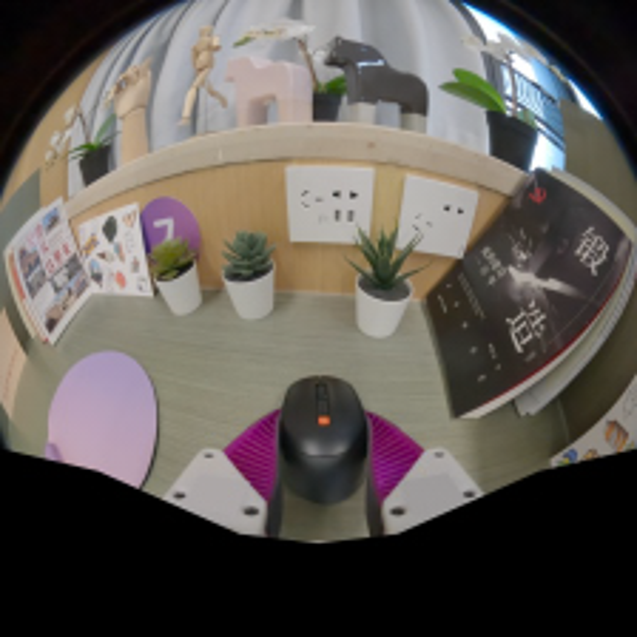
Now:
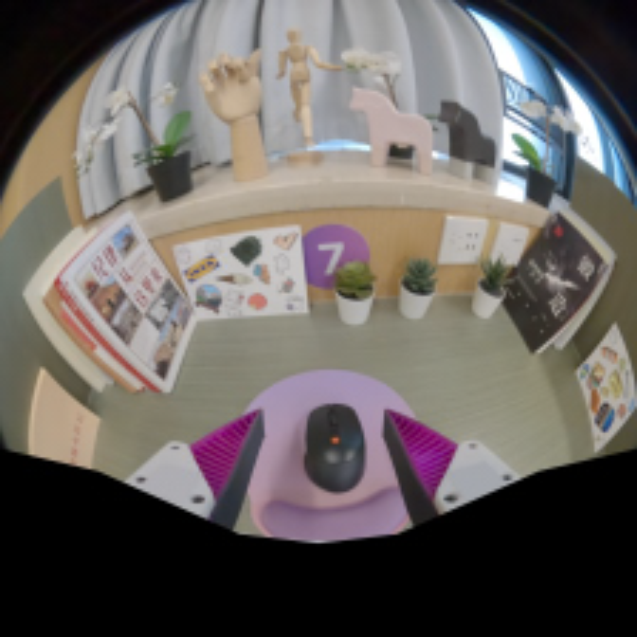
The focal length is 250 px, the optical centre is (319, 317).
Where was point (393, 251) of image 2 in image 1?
[226, 225]
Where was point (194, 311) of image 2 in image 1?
[90, 284]
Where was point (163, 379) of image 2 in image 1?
[50, 333]
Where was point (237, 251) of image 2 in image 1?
[105, 230]
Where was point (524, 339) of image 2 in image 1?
[447, 388]
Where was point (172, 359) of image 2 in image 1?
[60, 319]
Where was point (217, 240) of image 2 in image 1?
[96, 220]
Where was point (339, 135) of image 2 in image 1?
hidden
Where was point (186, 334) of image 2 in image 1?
[78, 301]
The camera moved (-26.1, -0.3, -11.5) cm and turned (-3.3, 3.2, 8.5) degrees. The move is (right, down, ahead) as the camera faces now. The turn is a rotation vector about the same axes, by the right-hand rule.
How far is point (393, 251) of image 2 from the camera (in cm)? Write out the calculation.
Same point in image 1: (226, 225)
Lens distortion: too large to triangulate
Depth by eye ≈ 37.3 cm
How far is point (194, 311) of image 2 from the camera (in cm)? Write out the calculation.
Same point in image 1: (90, 284)
Lens distortion: too large to triangulate
Depth by eye ≈ 42.1 cm
